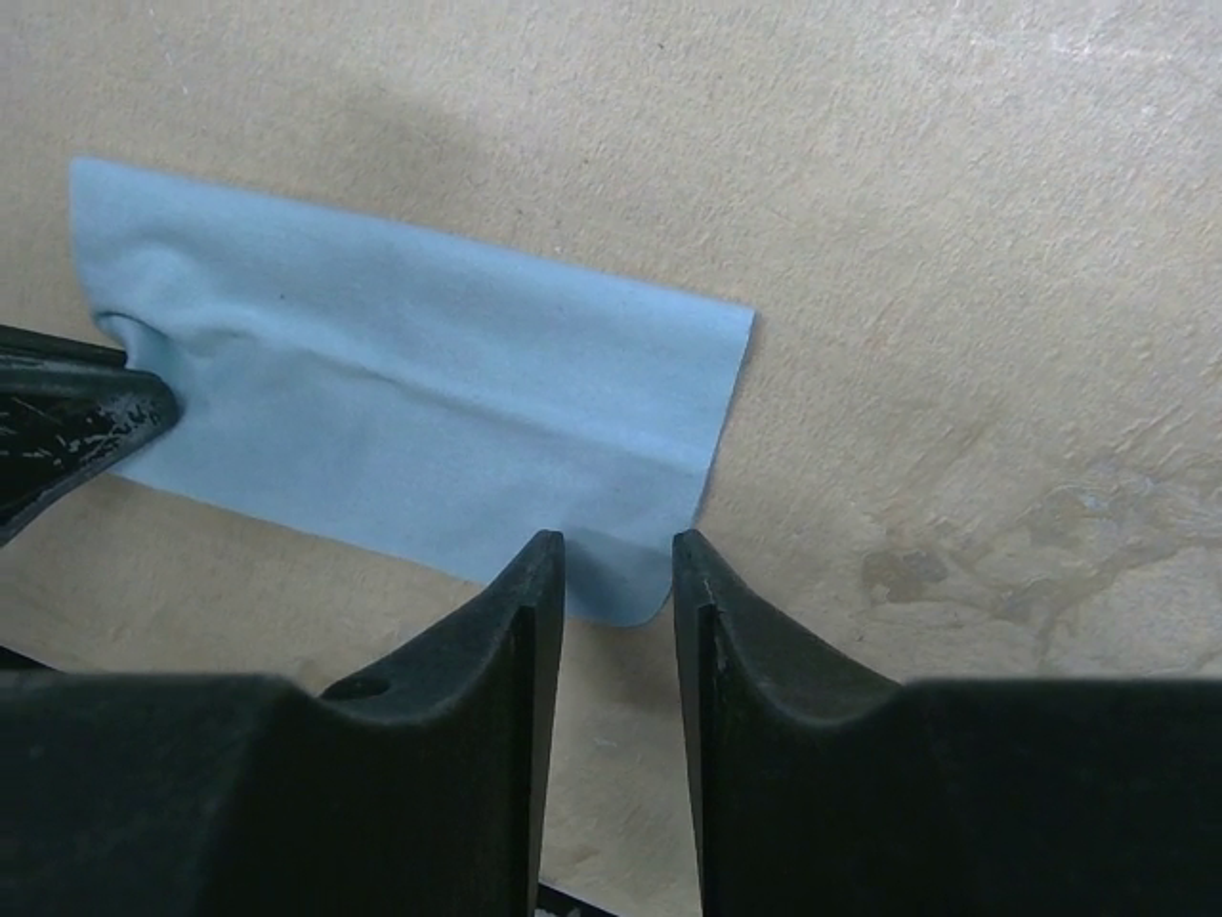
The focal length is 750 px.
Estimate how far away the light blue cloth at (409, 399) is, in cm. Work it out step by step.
True size ≈ 13.3 cm
Edges: (97, 323), (707, 473)
Size in pixels = √((707 - 97)² + (473 - 323)²) = 628 px
Depth = focal length · true size / size in pixels = 750 · 13.3 / 628 = 15.9 cm
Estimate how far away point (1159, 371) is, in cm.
13.3
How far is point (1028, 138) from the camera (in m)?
0.13
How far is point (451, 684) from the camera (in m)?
0.07
